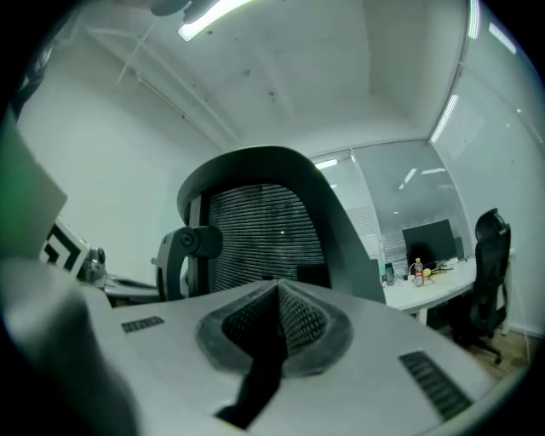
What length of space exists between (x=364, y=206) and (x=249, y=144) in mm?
2242

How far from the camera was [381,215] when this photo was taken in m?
1.15

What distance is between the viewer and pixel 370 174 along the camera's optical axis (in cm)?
129.5

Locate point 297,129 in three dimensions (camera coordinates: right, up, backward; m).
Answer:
(0.402, 1.487, -1.944)

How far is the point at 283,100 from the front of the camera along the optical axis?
1.89 metres

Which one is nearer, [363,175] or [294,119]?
[363,175]

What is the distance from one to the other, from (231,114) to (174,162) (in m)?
1.49

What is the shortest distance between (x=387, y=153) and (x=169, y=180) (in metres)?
3.04

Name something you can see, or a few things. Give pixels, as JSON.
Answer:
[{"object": "chair", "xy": [255, 229]}]

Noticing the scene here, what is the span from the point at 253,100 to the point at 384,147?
2.38 m

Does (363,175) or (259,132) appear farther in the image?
(259,132)

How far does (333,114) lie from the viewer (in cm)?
175.6

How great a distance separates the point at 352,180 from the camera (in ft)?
4.52

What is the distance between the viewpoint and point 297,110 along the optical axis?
2125 mm

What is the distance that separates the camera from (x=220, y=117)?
2.10m

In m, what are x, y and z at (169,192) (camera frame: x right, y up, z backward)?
(-1.494, 0.340, -1.535)

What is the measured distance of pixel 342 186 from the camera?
1411 mm

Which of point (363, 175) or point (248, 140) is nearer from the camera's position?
point (363, 175)
